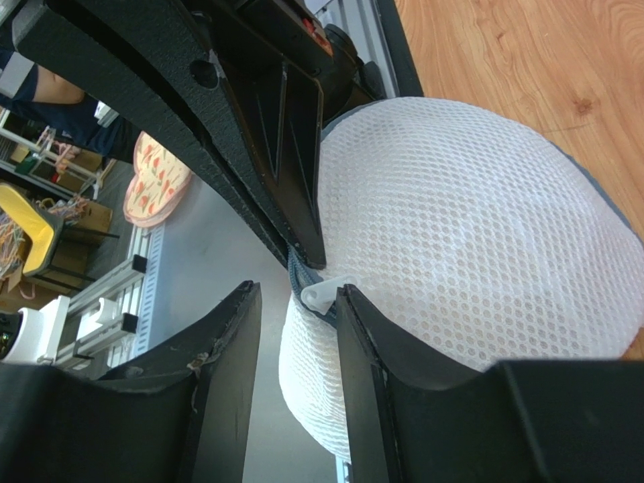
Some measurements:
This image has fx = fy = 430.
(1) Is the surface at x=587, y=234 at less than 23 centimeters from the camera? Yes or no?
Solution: yes
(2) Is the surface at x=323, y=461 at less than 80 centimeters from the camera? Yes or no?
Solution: yes
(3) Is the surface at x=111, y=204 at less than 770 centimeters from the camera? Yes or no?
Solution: yes
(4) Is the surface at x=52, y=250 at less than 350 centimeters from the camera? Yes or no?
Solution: yes
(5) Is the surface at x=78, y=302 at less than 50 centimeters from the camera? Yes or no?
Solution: no
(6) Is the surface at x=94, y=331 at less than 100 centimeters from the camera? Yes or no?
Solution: yes
